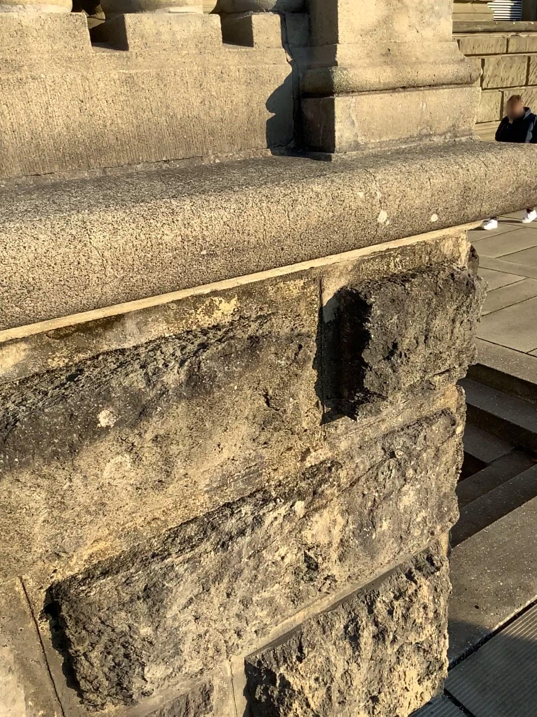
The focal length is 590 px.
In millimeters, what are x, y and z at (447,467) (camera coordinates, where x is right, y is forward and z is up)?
(500, 1650, -325)

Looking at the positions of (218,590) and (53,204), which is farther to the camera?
(218,590)

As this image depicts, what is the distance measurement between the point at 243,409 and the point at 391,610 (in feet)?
2.98

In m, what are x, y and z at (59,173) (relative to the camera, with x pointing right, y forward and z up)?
(-0.36, 1.02, 0.30)

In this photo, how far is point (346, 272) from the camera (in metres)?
1.28

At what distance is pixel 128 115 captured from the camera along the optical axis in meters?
1.05

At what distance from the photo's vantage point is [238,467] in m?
1.27

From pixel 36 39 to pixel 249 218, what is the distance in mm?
449

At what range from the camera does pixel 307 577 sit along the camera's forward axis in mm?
1393

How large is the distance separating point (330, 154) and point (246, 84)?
21cm

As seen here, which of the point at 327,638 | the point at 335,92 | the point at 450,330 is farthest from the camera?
the point at 327,638

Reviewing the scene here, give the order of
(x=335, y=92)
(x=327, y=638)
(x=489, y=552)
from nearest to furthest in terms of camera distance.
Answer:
(x=335, y=92), (x=327, y=638), (x=489, y=552)

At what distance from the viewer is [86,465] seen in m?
0.92

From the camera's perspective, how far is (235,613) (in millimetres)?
1274

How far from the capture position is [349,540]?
1423 mm

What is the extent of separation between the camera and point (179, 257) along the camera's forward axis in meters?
0.92

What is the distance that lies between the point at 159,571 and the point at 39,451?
417 millimetres

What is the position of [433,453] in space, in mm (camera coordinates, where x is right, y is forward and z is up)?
(449, 1606, -278)

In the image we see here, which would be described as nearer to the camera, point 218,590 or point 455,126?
point 218,590

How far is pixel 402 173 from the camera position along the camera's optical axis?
1.12 m

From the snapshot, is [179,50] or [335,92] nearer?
[179,50]

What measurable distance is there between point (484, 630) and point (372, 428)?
1.29 meters

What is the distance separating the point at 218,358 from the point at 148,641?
1.99 feet
